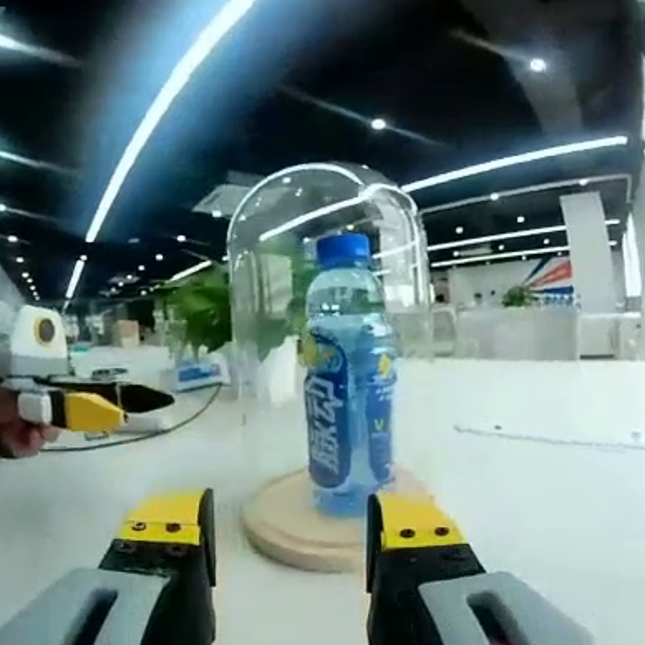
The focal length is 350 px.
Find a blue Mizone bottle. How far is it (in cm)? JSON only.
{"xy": [350, 340], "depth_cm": 22.8}
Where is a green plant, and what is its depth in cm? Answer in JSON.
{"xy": [519, 297], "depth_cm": 297.7}
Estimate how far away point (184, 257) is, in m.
5.132
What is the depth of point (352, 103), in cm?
265.5
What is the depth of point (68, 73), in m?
1.728
